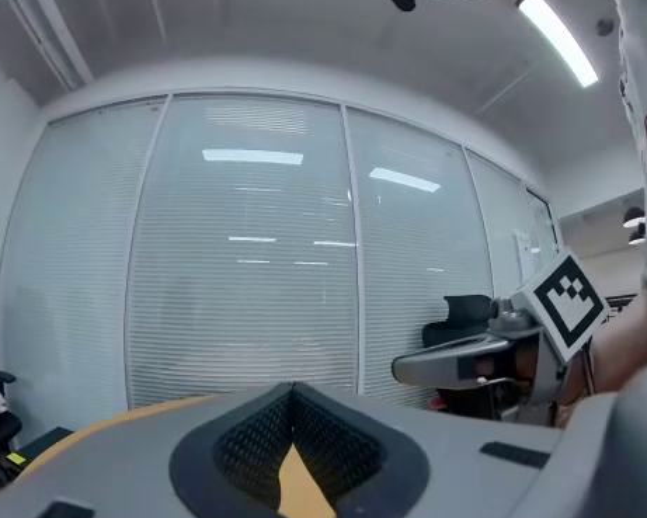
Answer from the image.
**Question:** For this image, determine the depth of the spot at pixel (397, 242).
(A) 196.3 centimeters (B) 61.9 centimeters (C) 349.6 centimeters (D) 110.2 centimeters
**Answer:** (D)

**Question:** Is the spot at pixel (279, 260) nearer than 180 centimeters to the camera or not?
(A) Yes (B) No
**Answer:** (A)

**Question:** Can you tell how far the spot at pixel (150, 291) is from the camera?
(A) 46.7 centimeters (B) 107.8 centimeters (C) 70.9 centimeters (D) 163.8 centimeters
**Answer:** (C)

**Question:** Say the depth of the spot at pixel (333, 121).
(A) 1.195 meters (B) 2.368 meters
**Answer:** (A)

